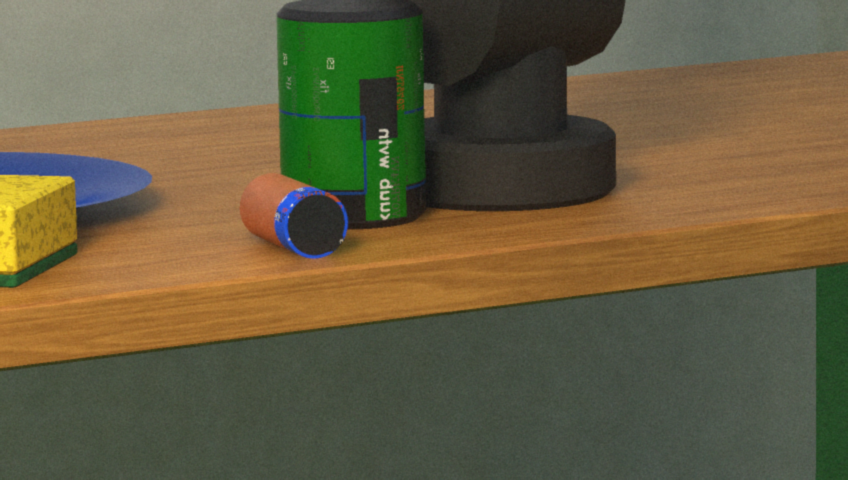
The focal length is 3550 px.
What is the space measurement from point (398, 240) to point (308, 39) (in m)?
0.111

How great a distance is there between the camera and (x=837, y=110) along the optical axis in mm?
2157

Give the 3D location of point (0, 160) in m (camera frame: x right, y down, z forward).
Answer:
(-0.231, -0.043, 1.940)

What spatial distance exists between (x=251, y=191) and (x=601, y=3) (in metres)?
0.232

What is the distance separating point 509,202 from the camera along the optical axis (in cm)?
182.7

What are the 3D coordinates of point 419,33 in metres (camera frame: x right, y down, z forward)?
(-0.002, -0.104, 1.792)

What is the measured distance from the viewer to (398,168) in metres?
1.786

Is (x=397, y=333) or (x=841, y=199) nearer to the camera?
(x=841, y=199)

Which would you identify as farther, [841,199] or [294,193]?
[841,199]

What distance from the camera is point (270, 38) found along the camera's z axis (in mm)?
2431

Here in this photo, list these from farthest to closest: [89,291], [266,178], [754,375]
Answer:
[754,375]
[266,178]
[89,291]

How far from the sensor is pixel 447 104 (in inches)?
73.12

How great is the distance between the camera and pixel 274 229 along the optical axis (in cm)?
171.6

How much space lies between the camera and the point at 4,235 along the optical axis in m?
1.649

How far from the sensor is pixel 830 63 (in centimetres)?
236.6

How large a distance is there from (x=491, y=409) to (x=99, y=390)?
12.13 inches

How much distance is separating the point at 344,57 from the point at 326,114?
0.030 meters
